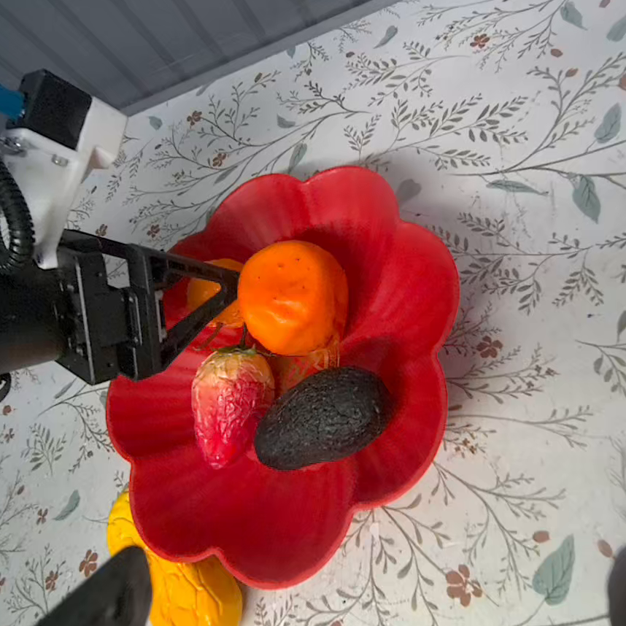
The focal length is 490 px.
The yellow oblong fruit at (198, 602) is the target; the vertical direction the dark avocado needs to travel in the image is down.
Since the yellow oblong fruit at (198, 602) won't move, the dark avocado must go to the left in the image to meet it.
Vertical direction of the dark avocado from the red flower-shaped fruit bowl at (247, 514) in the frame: up
